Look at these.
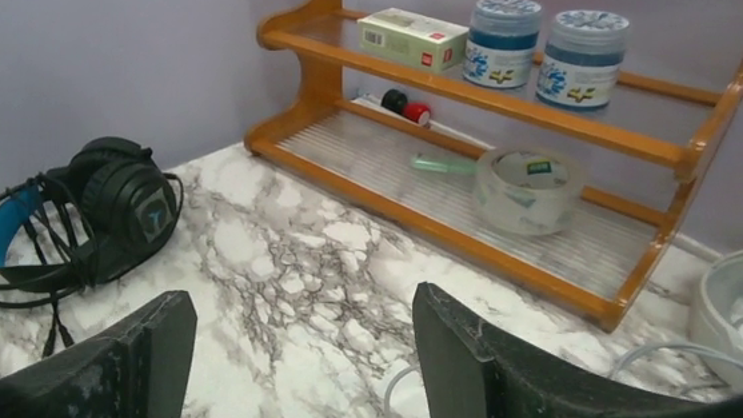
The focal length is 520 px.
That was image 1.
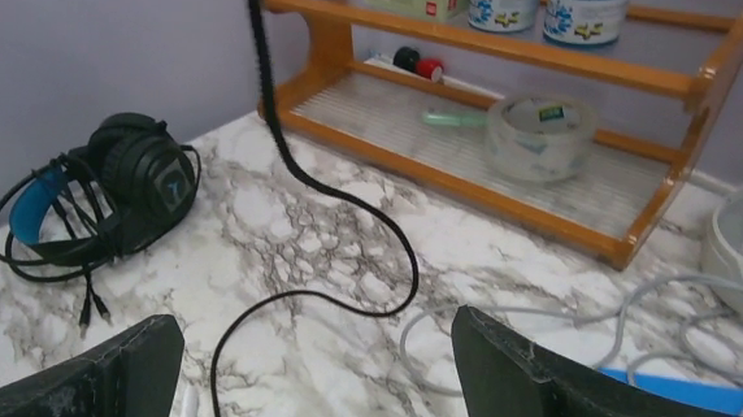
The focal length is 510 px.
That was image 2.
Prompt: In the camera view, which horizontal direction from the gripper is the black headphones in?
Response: Left

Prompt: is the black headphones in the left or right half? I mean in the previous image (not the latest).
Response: Left

